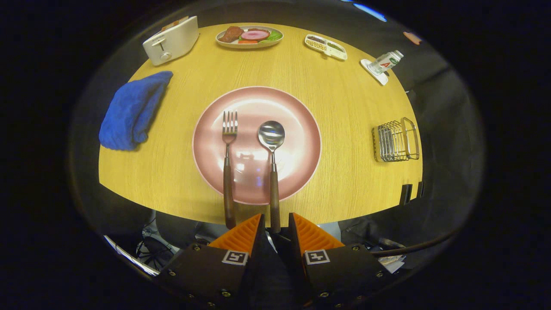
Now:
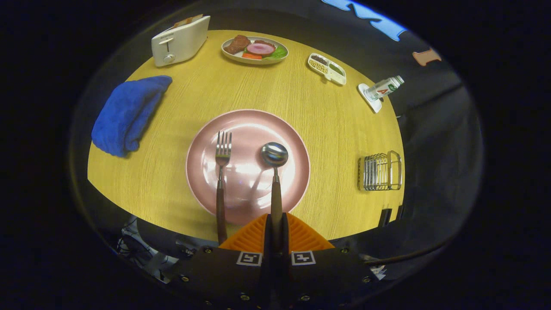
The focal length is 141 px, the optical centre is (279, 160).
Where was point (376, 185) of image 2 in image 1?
[393, 155]
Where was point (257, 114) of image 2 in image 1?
[260, 90]
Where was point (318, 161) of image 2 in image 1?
[330, 132]
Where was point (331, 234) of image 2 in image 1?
[351, 212]
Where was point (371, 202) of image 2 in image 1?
[390, 174]
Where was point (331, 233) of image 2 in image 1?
[351, 210]
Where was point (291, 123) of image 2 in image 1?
[296, 96]
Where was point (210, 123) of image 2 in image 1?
[214, 104]
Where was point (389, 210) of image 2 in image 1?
[409, 186]
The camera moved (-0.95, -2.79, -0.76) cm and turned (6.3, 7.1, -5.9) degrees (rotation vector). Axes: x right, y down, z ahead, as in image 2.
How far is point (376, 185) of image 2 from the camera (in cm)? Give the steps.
In image 1: (393, 155)
Lens distortion: too large to triangulate
Depth by eye ≈ 28.8 cm
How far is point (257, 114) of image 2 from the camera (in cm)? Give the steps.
In image 1: (260, 90)
Lens distortion: too large to triangulate
Depth by eye ≈ 23.3 cm
